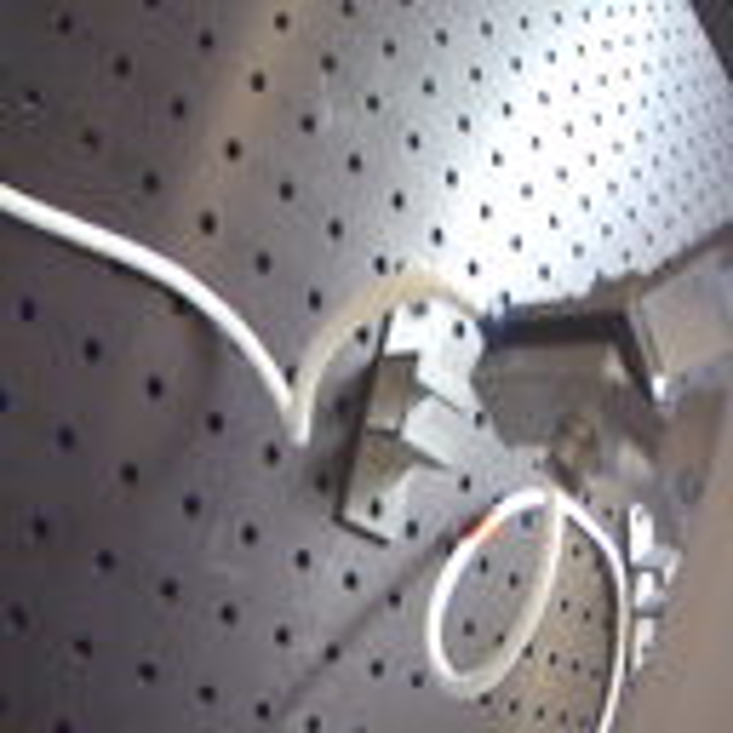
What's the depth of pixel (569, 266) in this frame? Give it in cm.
~34.0 centimetres.
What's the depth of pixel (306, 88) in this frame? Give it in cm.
~24.1 centimetres.
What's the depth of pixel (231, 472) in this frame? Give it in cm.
~22.0 centimetres.
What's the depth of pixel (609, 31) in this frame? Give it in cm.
~38.2 centimetres.
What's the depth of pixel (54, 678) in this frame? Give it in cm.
~17.9 centimetres.
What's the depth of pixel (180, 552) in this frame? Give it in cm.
~20.8 centimetres.
